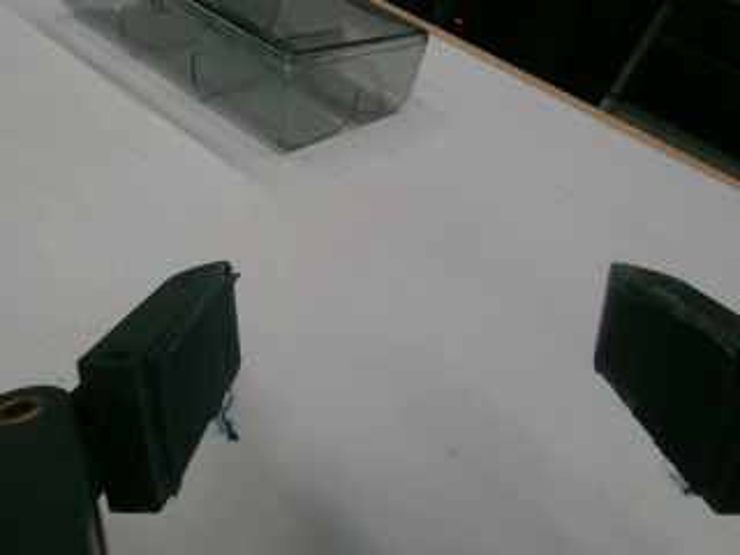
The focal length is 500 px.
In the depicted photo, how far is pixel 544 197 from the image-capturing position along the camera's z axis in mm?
291

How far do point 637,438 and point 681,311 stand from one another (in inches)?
4.90

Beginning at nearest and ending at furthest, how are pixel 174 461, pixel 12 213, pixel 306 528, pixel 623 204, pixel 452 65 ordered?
pixel 174 461, pixel 306 528, pixel 12 213, pixel 623 204, pixel 452 65

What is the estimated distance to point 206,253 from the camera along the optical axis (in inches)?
7.43

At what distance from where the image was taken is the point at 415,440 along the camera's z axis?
0.155m

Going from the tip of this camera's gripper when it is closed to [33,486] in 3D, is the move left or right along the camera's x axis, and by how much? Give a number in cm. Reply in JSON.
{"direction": "left", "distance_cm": 4.4}

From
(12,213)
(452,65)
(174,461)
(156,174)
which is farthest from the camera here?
(452,65)

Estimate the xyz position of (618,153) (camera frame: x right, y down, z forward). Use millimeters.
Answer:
(186, -92, 371)

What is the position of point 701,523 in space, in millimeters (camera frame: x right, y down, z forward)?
(108, 80, 161)

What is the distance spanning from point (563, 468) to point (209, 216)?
16.0 centimetres

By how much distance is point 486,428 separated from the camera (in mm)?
165

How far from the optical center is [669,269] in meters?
0.269

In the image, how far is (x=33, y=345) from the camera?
145mm

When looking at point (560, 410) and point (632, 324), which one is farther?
point (560, 410)

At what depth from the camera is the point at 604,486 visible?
0.529 feet

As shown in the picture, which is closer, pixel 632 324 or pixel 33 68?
pixel 632 324

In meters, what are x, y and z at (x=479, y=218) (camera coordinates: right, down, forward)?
(0.056, -0.030, 0.256)

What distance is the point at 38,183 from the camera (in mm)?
192

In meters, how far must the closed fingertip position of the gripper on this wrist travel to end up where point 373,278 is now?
0.091

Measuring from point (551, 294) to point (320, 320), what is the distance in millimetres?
111

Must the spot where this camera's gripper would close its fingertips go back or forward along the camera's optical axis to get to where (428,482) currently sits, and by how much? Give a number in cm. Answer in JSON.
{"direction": "forward", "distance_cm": 3.4}

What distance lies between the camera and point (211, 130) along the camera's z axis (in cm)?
25.0

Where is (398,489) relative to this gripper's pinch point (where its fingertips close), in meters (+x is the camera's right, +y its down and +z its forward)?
(-0.002, 0.054, 0.030)

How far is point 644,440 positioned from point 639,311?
0.120m

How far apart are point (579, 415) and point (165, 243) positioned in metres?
0.164

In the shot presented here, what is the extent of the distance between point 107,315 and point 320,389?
71 millimetres

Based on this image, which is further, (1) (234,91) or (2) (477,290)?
(1) (234,91)
